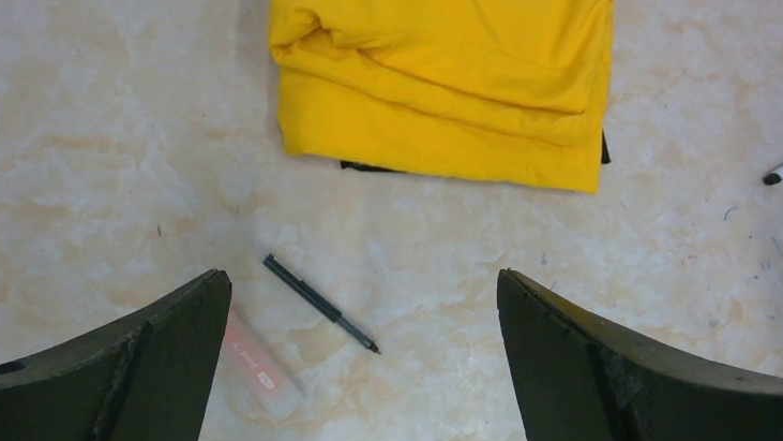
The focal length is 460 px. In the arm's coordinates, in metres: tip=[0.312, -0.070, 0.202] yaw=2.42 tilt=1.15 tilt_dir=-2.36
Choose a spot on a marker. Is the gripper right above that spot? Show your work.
Marker: at (318, 302)
Going straight down, the gripper lands at: (325, 321)
Error right in the image ~ -0.005 m
Error up in the image ~ 0.013 m
Image right, in the arm's axes = (cos(yaw), sin(yaw)) = (cos(2.42), sin(2.42)) = (-0.751, 0.661)
Image up, in the arm's axes = (-sin(yaw), cos(yaw)) = (-0.661, -0.751)
Move = error right * image right + error up * image up = -0.005 * (-0.751, 0.661) + 0.013 * (-0.661, -0.751) = (-0.005, -0.013) m
Goal = tip + move = (0.312, -0.070) + (-0.005, -0.013) = (0.307, -0.083) m
Length of the move = sqrt((-0.005)**2 + (-0.013)**2) = 0.014 m
Lined up (within 0.02 m)? 0.014 < 0.02, so yes
